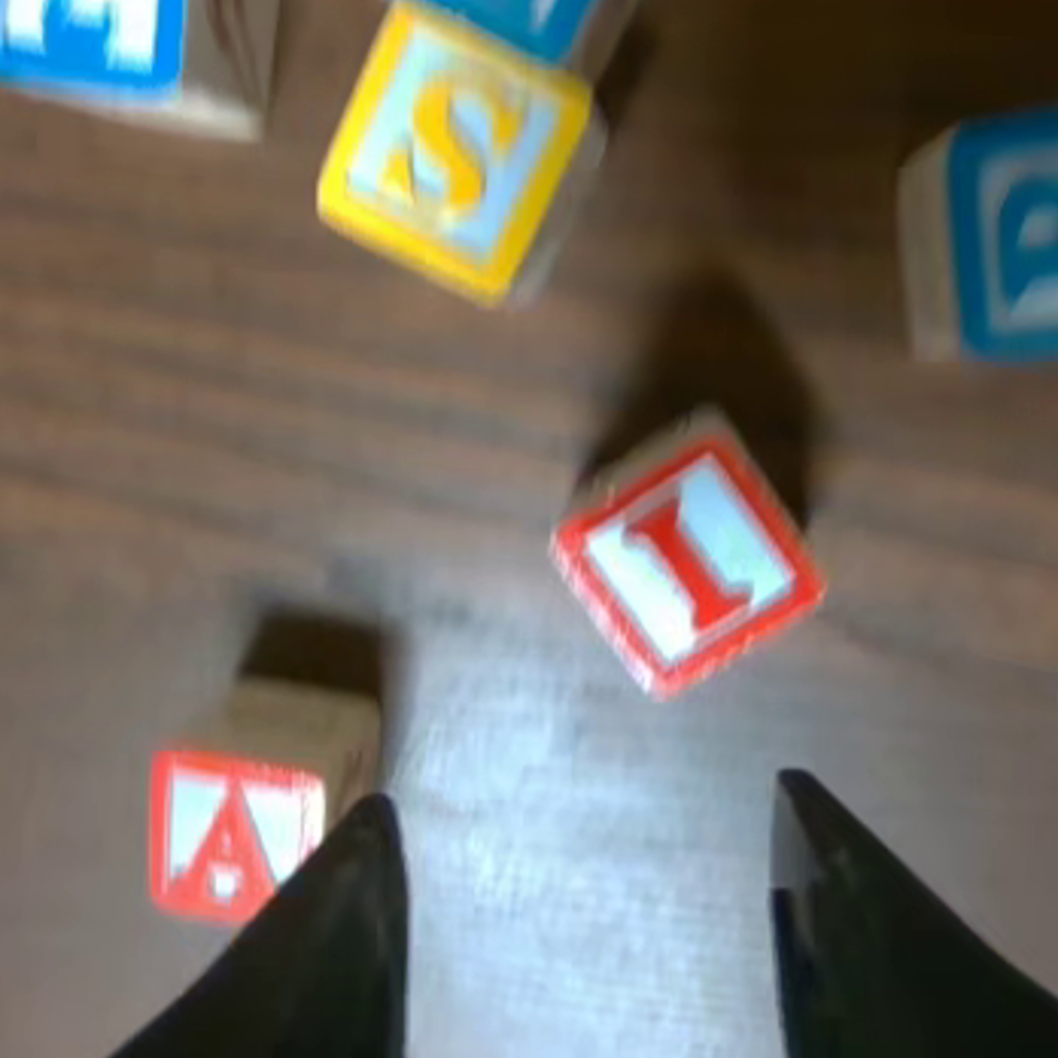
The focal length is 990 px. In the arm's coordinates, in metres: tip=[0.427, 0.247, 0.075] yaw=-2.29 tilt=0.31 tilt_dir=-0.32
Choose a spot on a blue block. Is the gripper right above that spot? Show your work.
Blue block: pixel (80, 28)
Where the gripper would land: (619, 644)
Gap right in the image ≈ -0.072 m
Gap up in the image ≈ 0.095 m
Image right, in the arm's axes = (cos(yaw), sin(yaw)) = (cos(-2.29), sin(-2.29)) = (-0.659, -0.752)
Image up, in the arm's axes = (-sin(yaw), cos(yaw)) = (0.752, -0.659)
Move = gap right · image right + gap up · image up = -0.072 · (-0.659, -0.752) + 0.095 · (0.752, -0.659) = (0.119, -0.008) m
Goal = tip + move = (0.427, 0.247) + (0.119, -0.008) = (0.546, 0.239) m
Length of the move = √(0.119² + (-0.008)²) = 0.119 m
Lined up (within 0.02 m)? 0.119 ≥ 0.02, so no
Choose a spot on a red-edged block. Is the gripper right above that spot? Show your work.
Red-edged block: pixel (238, 807)
Where the gripper would land: (619, 644)
Gap right in the image ≈ -0.059 m
Gap up in the image ≈ -0.021 m
Image right, in the arm's axes = (cos(yaw), sin(yaw)) = (cos(-2.29), sin(-2.29)) = (-0.659, -0.752)
Image up, in the arm's axes = (-sin(yaw), cos(yaw)) = (0.752, -0.659)
Move = gap right · image right + gap up · image up = -0.059 · (-0.659, -0.752) + (-0.021) · (0.752, -0.659) = (0.023, 0.058) m
Goal = tip + move = (0.427, 0.247) + (0.023, 0.058) = (0.450, 0.305) m
Length of the move = √(0.023² + 0.058²) = 0.062 m
Lined up (within 0.02 m)? 0.062 ≥ 0.02, so no
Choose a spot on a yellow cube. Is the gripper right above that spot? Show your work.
Yellow cube: pixel (466, 150)
Where the gripper would land: (619, 644)
Gap right in the image ≈ -0.018 m
Gap up in the image ≈ 0.077 m
Image right, in the arm's axes = (cos(yaw), sin(yaw)) = (cos(-2.29), sin(-2.29)) = (-0.659, -0.752)
Image up, in the arm's axes = (-sin(yaw), cos(yaw)) = (0.752, -0.659)
Move = gap right · image right + gap up · image up = -0.018 · (-0.659, -0.752) + 0.077 · (0.752, -0.659) = (0.070, -0.037) m
Goal = tip + move = (0.427, 0.247) + (0.070, -0.037) = (0.497, 0.210) m
Length of the move = √(0.070² + (-0.037)²) = 0.079 m
Lined up (within 0.02 m)? 0.079 ≥ 0.02, so no
